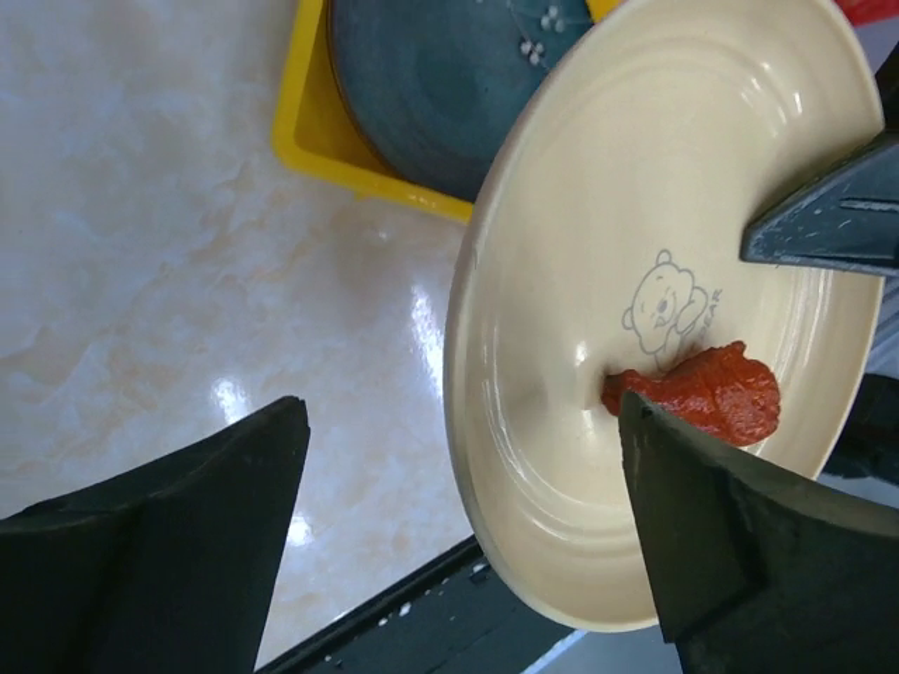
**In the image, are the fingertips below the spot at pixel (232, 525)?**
No.

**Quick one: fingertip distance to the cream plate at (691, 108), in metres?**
Approximately 0.115 m.

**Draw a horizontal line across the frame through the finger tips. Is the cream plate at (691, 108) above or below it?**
Above.

